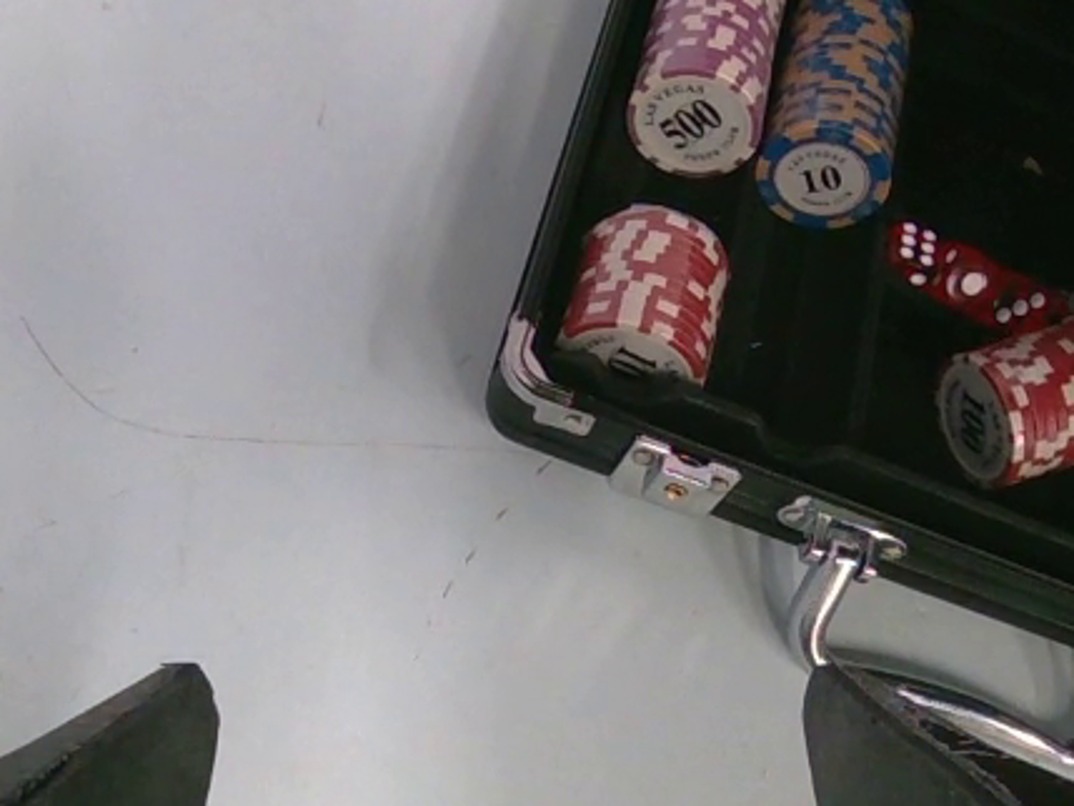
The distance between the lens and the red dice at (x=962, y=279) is 0.323 meters.
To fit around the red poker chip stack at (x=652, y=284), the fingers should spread 0.036 meters.
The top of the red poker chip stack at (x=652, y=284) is 0.048 meters above the table.
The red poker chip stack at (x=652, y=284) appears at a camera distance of 0.266 meters.
